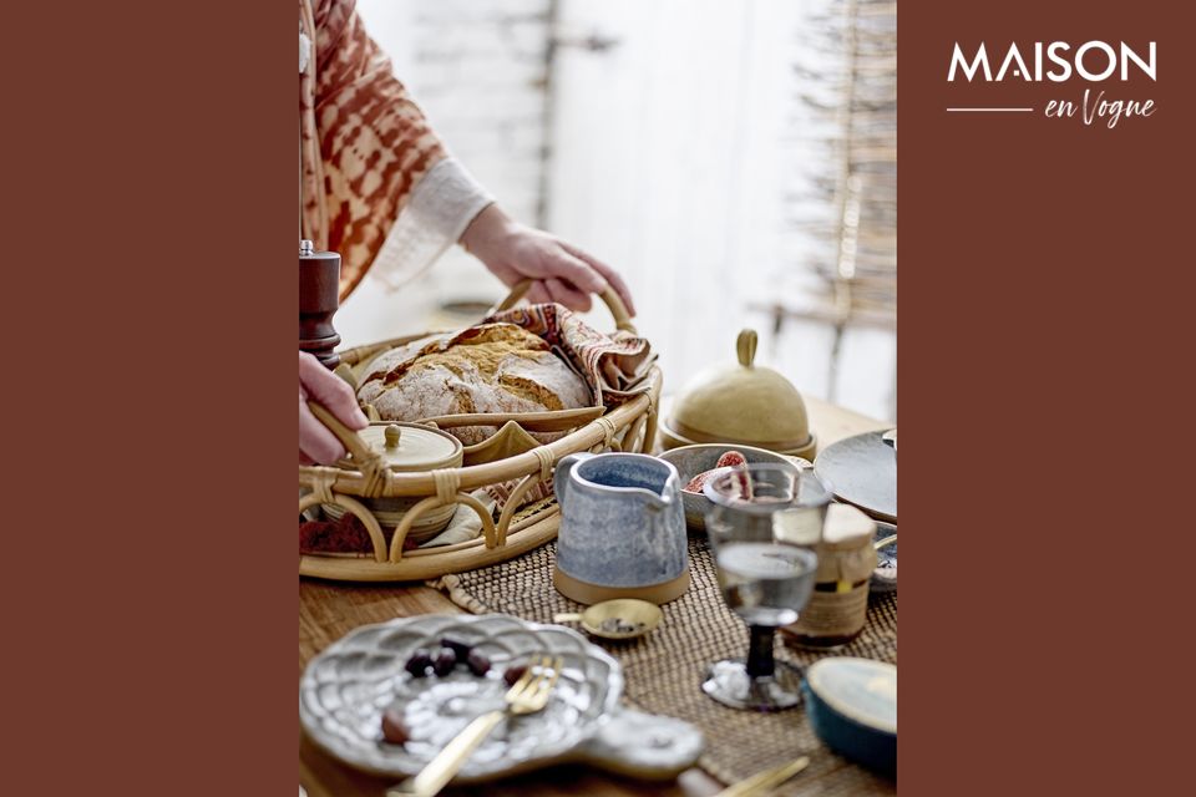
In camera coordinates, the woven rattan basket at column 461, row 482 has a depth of 125.7 cm.
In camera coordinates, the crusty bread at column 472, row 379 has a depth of 144.2 cm.
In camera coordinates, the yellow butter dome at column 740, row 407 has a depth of 153.9 cm.
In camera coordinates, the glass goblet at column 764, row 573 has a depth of 108.6 cm.
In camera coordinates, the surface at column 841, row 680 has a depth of 110.5 cm.
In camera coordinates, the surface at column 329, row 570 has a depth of 127.9 cm.
